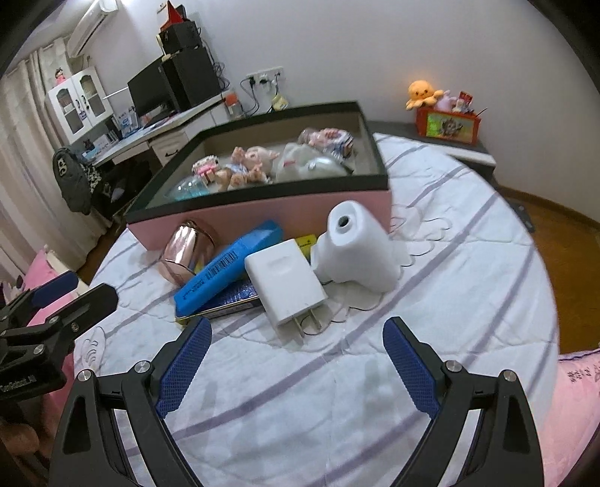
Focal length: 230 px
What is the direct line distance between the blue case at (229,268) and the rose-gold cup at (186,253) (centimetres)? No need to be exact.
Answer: about 5 centimetres
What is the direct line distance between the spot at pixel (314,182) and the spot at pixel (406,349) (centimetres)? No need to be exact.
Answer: about 12 centimetres
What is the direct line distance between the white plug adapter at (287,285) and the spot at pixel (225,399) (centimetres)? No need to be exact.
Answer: about 9 centimetres
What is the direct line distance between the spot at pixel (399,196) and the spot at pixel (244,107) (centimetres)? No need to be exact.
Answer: about 146 centimetres
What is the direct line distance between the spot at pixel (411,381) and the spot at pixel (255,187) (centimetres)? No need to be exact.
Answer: about 16 centimetres
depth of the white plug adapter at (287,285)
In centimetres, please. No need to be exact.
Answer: about 15 centimetres
